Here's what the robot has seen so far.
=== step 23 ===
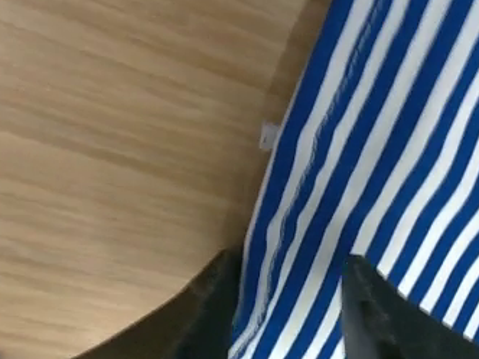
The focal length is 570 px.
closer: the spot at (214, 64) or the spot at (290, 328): spot at (214, 64)
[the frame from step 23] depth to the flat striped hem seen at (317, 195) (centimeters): 14
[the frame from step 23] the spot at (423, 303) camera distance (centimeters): 16
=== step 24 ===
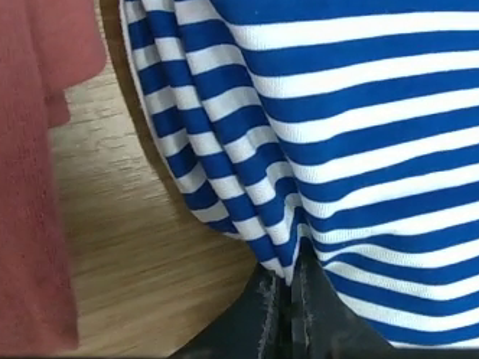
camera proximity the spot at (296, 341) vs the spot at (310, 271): spot at (296, 341)
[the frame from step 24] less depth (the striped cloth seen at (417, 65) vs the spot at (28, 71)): spot at (28, 71)
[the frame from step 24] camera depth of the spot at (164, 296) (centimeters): 14
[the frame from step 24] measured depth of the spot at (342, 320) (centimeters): 10
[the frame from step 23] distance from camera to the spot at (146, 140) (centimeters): 13
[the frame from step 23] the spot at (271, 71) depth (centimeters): 13
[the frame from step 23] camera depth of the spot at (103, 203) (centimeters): 14
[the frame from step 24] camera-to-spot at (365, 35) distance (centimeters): 12
